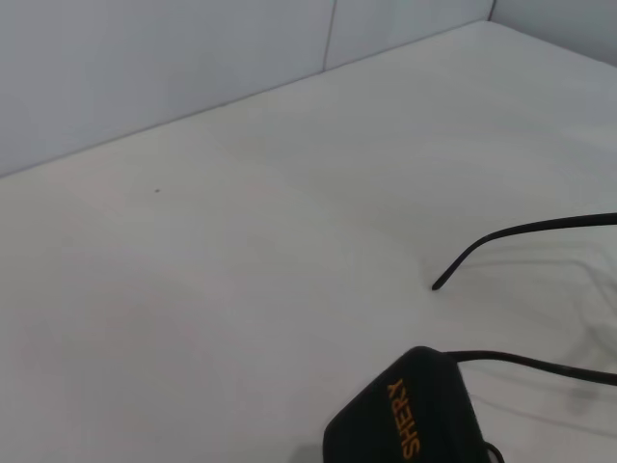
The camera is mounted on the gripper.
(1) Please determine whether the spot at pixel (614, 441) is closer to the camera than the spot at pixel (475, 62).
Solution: yes
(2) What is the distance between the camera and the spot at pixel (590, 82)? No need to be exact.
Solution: 69 centimeters
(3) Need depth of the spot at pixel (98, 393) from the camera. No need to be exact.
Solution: 27 centimeters
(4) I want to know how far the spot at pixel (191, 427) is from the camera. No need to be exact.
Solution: 27 centimeters
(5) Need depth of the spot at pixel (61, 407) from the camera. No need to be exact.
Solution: 27 centimeters
